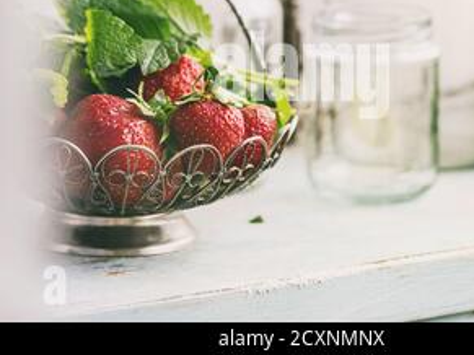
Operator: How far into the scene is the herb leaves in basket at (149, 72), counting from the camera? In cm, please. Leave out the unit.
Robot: 92.2
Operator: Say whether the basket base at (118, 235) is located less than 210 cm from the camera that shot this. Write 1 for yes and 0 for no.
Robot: 1
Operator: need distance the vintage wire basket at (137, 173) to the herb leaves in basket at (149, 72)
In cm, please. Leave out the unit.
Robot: 4.7
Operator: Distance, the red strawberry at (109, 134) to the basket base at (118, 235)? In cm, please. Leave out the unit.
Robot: 6.8
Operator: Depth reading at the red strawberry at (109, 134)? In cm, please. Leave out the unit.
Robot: 89.9
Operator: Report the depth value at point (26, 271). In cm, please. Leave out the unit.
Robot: 92.5
